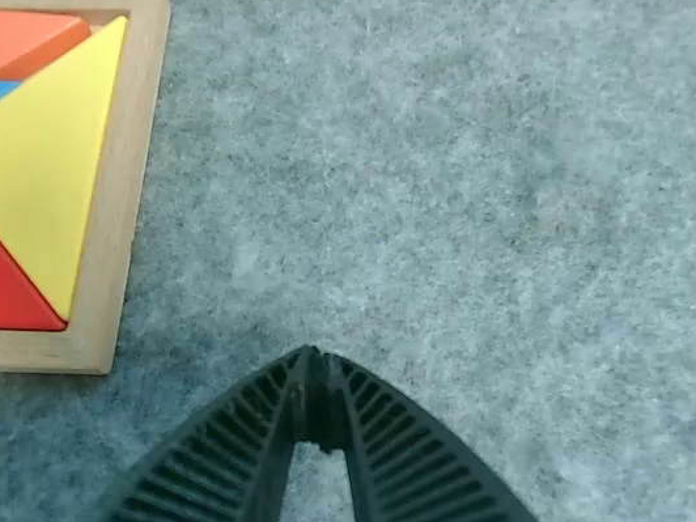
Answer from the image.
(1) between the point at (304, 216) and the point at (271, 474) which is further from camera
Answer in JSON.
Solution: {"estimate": "point at (304, 216)"}
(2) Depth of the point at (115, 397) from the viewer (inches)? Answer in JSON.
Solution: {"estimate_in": 6.1}
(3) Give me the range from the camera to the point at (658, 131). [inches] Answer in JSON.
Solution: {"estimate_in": 6.8}
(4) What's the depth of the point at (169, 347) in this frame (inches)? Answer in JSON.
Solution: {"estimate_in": 6.2}
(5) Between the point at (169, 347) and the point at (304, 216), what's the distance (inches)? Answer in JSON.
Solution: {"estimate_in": 2.0}
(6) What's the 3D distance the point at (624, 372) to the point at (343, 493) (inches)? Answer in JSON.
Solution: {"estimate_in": 3.1}
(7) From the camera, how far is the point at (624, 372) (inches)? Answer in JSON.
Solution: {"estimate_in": 6.0}
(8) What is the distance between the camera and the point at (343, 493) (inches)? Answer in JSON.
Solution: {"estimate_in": 5.7}
